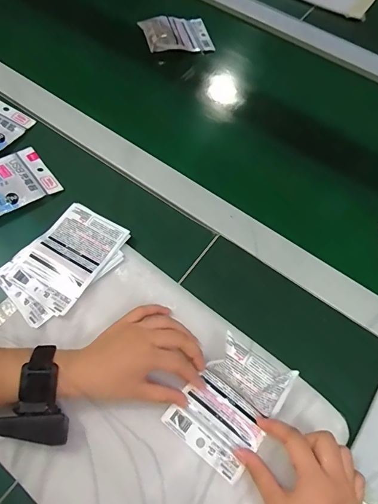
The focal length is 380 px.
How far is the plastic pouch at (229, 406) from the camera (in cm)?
40.2
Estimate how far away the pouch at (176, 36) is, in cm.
72.0
